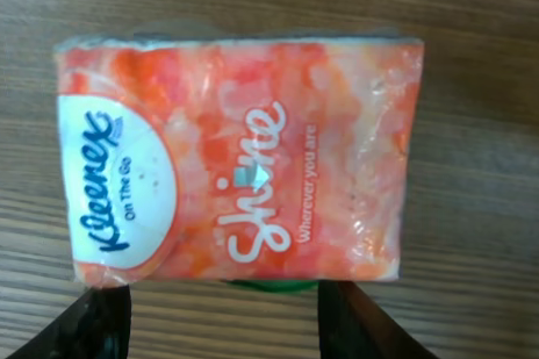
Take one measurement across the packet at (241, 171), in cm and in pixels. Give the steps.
Actual size: about 4.5 cm
Endpoints: (239, 38), (244, 278)
Size in pixels = sqrt((244 - 239)^2 + (278 - 38)^2) = 240 px
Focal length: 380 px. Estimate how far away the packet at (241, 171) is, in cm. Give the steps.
Distance from the camera = focal length * actual size / size in pixels = 380 * 4.5 / 240 = 7.1 cm
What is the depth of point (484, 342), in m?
0.21
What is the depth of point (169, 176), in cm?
6.9
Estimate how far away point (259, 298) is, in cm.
20.3
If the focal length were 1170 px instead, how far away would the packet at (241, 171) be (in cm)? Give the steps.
Distance from the camera = focal length * actual size / size in pixels = 1170 * 4.5 / 240 = 21.9 cm
